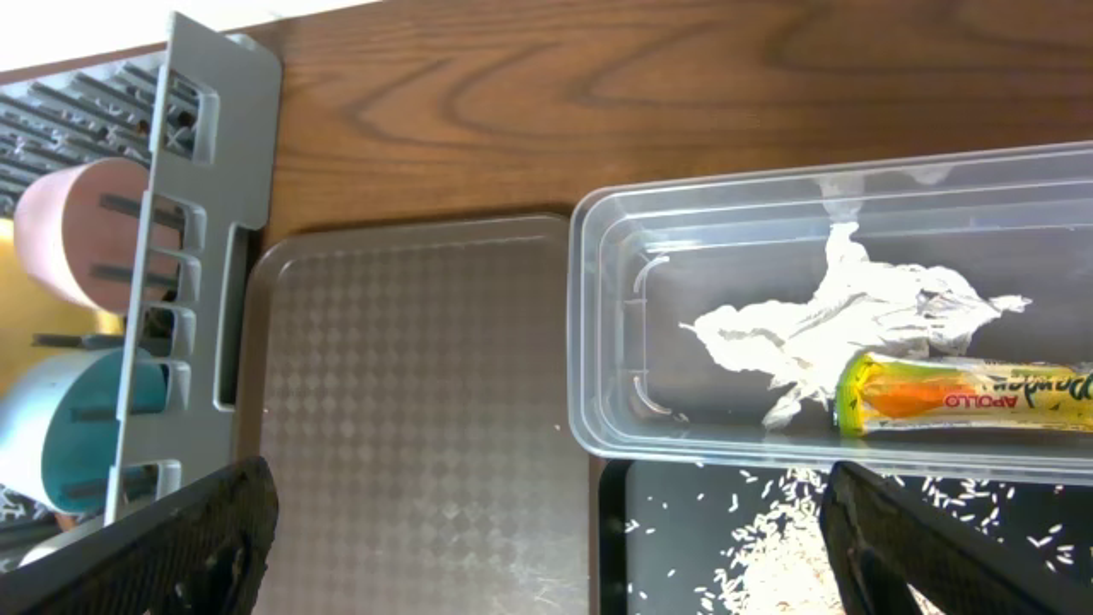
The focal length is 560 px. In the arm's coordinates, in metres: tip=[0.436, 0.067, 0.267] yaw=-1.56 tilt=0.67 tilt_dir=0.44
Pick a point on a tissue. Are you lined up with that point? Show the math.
Tissue: pixel (885, 308)
Going straight down, the gripper lands at: (660, 440)
Error right in the picture ≈ 0.115 m
Error up in the picture ≈ 0.068 m
Picture right, in the arm's axes = (cos(yaw), sin(yaw)) = (cos(-1.56), sin(-1.56)) = (0.011, -1.000)
Picture up, in the arm's axes = (-sin(yaw), cos(yaw)) = (1.000, 0.011)
Move = error right * picture right + error up * picture up = 0.115 * (0.011, -1.000) + 0.068 * (1.000, 0.011) = (0.069, -0.114) m
Goal = tip + move = (0.436, 0.067) + (0.069, -0.114) = (0.505, -0.047) m
Length of the move = sqrt(0.069^2 + (-0.114)^2) = 0.133 m
Lined up (within 0.02 m)? 0.133 >= 0.02, so no
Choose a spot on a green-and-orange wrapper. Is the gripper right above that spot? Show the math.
Green-and-orange wrapper: pixel (900, 393)
Going straight down, the gripper lands at: (660, 440)
Error right in the picture ≈ 0.117 m
Error up in the picture ≈ 0.022 m
Picture right, in the arm's axes = (cos(yaw), sin(yaw)) = (cos(-1.56), sin(-1.56)) = (0.011, -1.000)
Picture up, in the arm's axes = (-sin(yaw), cos(yaw)) = (1.000, 0.011)
Move = error right * picture right + error up * picture up = 0.117 * (0.011, -1.000) + 0.022 * (1.000, 0.011) = (0.023, -0.117) m
Goal = tip + move = (0.436, 0.067) + (0.023, -0.117) = (0.459, -0.050) m
Length of the move = sqrt(0.023^2 + (-0.117)^2) = 0.119 m
Lined up (within 0.02 m)? 0.119 >= 0.02, so no
